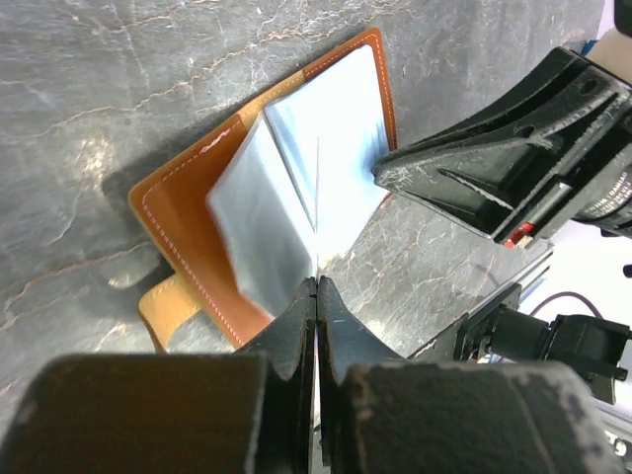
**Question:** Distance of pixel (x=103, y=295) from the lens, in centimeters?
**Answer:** 14

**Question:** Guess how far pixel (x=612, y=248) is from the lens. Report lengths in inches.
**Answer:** 26

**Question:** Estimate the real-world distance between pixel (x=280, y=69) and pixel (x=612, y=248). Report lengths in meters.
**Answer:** 0.71

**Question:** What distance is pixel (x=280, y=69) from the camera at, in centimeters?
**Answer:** 18

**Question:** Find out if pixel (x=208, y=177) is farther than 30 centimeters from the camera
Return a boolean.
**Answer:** False

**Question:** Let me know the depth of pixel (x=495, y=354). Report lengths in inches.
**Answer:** 20

